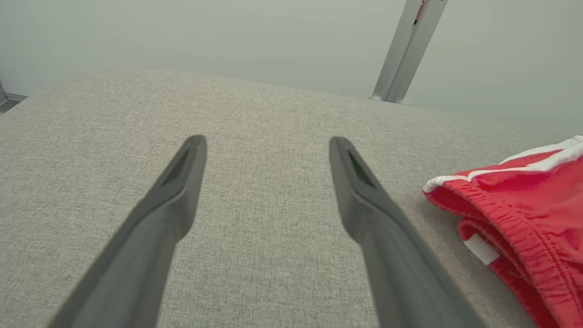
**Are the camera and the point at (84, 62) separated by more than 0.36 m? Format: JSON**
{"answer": true}

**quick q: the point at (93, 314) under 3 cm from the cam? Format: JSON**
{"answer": false}

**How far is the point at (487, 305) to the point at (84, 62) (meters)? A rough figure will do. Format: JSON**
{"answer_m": 0.85}

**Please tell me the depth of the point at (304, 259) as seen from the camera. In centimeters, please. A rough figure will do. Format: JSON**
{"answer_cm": 21}

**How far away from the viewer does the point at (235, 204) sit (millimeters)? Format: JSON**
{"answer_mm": 230}

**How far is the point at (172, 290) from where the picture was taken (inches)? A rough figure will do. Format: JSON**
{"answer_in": 7}

